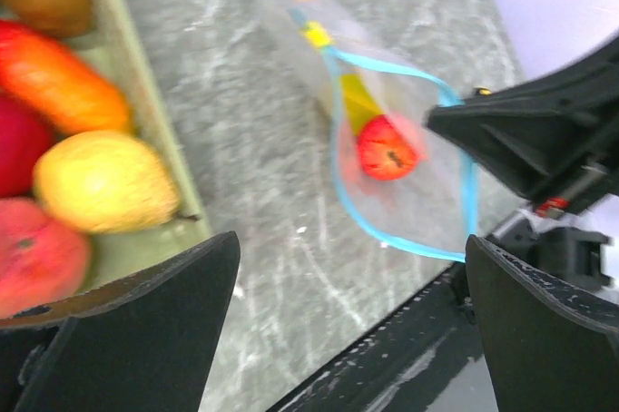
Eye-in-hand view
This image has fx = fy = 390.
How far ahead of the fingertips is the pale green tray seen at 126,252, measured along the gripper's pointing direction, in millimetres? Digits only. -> 83
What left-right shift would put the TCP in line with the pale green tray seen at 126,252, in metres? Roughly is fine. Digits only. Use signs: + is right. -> -0.19
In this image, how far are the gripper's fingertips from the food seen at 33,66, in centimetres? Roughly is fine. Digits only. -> 27
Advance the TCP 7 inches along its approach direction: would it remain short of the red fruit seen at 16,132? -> No
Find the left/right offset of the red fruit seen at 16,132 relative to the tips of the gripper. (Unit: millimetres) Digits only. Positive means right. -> -218
